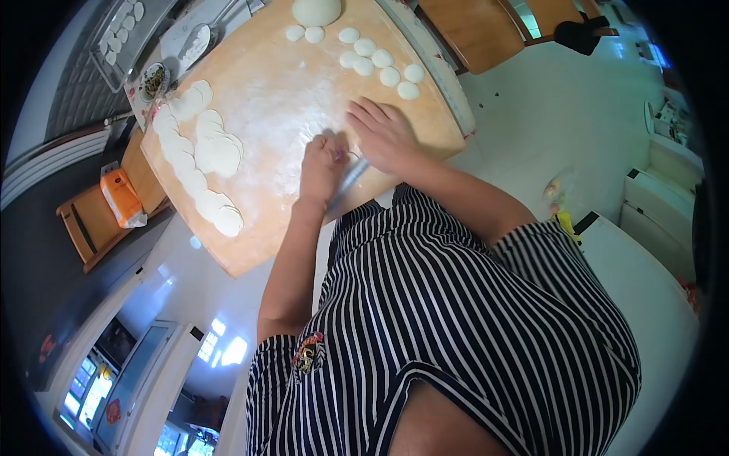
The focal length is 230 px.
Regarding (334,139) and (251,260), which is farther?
(251,260)

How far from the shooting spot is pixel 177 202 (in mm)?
514

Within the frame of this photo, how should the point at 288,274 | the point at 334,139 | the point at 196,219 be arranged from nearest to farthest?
the point at 288,274
the point at 334,139
the point at 196,219

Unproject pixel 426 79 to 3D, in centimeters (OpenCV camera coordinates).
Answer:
(14.5, -31.5, 37.7)

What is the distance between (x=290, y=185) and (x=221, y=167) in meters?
0.18

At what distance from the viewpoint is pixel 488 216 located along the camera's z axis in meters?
0.28

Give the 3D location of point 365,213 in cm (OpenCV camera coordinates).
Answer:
(2.3, -4.9, 52.0)

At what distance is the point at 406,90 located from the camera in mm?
386

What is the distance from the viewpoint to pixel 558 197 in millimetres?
1180

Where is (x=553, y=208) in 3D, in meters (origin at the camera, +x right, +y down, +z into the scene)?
(1.520, -0.204, 1.287)

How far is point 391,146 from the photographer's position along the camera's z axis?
389mm

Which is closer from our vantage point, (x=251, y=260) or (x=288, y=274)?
(x=288, y=274)

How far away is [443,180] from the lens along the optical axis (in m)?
0.35

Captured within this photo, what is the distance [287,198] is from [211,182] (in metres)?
0.21

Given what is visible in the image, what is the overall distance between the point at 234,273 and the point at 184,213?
229 mm

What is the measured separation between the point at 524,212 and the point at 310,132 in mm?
408

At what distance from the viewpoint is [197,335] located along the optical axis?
1932 millimetres

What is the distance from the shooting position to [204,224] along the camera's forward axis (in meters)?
0.52

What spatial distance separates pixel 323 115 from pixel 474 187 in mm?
313

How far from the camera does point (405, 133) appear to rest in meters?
0.39

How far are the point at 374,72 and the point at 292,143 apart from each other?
0.22 m

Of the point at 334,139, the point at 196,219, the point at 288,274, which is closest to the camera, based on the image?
the point at 288,274
